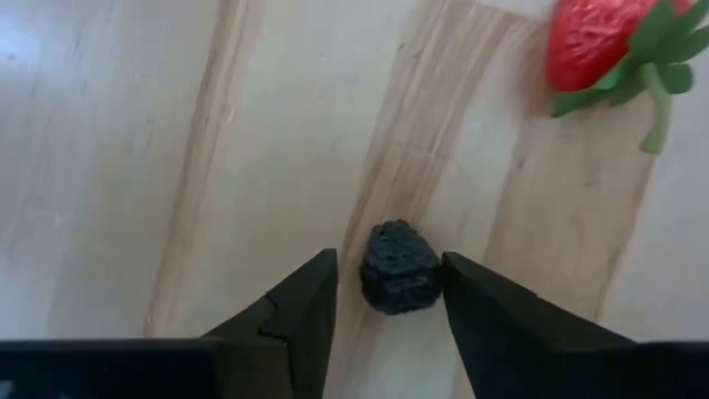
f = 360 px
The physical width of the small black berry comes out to 22 millimeters.
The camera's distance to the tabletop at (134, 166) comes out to 111 millimeters.
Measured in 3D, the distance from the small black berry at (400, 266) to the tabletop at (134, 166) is 88 millimeters.
